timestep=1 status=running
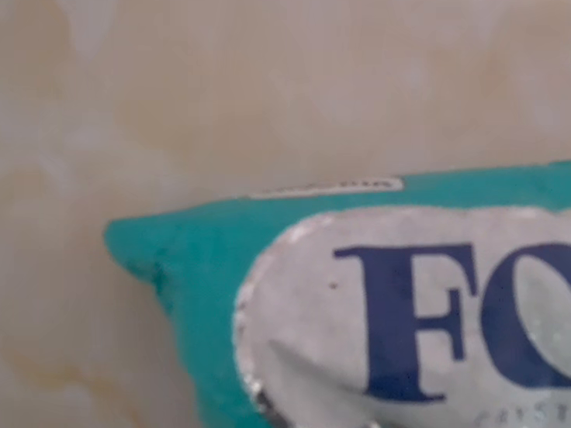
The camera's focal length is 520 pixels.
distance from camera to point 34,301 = 3.2 in
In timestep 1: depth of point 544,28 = 3.9 in
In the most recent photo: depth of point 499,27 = 3.8 in
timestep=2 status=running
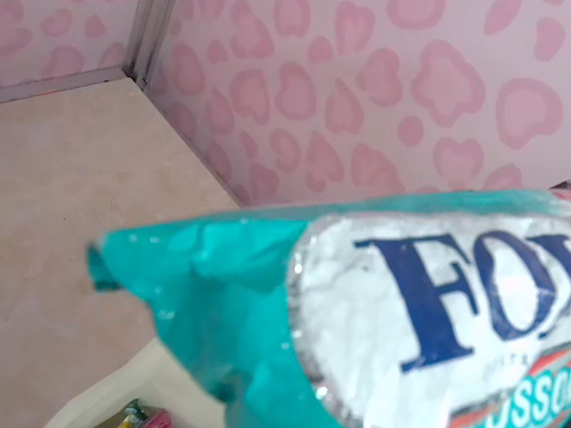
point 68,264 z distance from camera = 24.0 in
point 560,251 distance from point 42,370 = 21.5 in
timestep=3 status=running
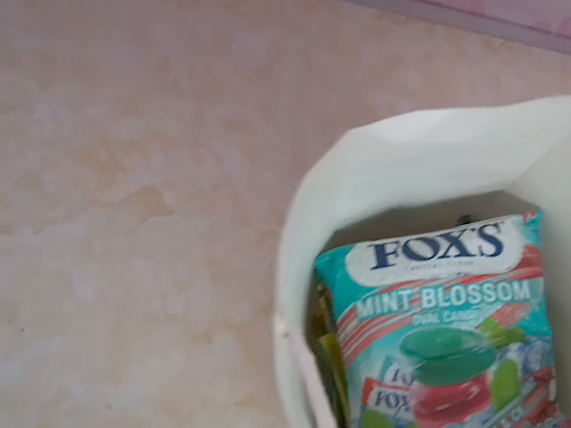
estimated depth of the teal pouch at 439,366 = 9.3 in
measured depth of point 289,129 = 19.2 in
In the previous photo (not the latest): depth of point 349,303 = 2.4 in
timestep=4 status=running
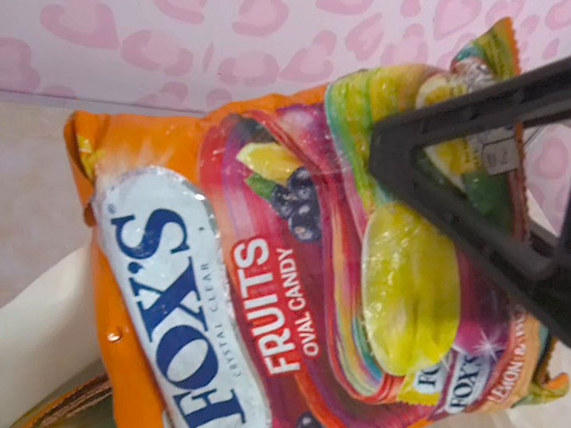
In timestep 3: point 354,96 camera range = 20.1 in
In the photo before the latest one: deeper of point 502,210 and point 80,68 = Point 80,68
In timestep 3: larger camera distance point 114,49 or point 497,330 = Point 114,49
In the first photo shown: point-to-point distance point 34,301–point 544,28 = 3.9 in
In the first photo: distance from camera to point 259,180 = 3.5 in
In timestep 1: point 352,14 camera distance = 3.6 in
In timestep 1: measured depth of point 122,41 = 3.3 in
